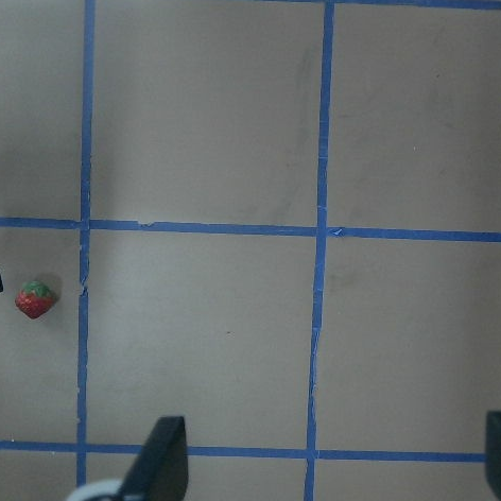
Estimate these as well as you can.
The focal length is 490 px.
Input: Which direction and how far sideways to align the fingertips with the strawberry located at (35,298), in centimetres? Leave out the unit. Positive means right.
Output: -26.9
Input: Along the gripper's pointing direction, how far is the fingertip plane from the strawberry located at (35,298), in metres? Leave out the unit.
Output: 0.316
